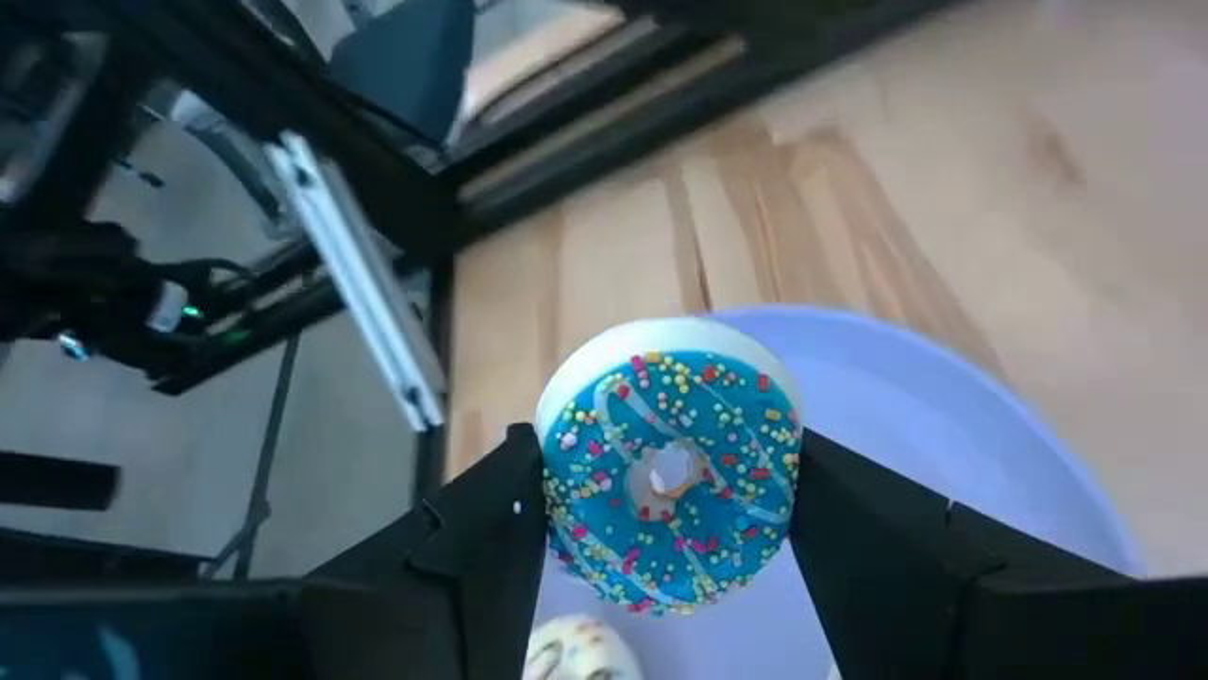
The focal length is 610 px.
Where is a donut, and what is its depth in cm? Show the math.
Position in the image: (669, 407)
Endpoints: (662, 319), (676, 611)
Apparent size = √((676 - 662)² + (611 - 319)²) = 292 px
True size ≈ 4.7 cm
Depth = focal length × true size / apparent size = 610 × 4.7 / 292 = 9.8 cm
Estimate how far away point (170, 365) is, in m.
0.429
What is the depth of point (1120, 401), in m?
0.167
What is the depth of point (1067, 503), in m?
0.144
